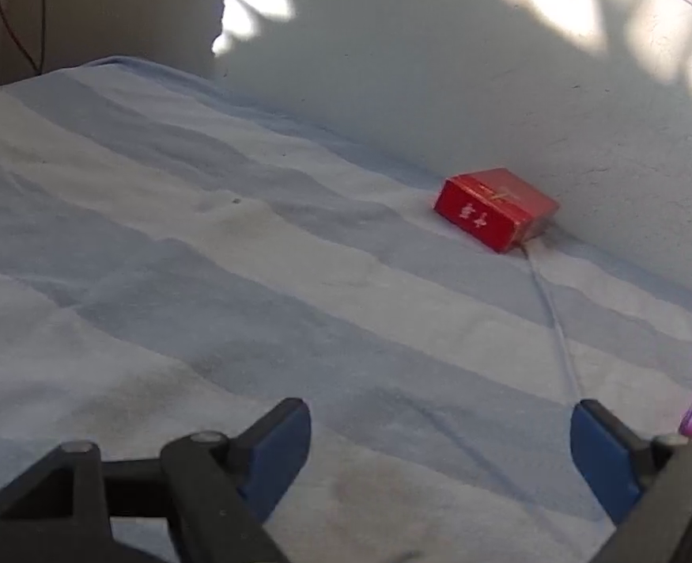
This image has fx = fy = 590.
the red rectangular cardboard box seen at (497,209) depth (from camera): 0.350 meters
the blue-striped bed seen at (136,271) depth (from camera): 0.227 meters
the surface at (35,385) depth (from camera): 0.164 meters
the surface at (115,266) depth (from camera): 0.225 meters
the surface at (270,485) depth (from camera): 0.106 meters
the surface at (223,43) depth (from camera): 0.446 meters
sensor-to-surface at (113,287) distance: 0.214 meters
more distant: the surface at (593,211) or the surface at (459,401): the surface at (593,211)
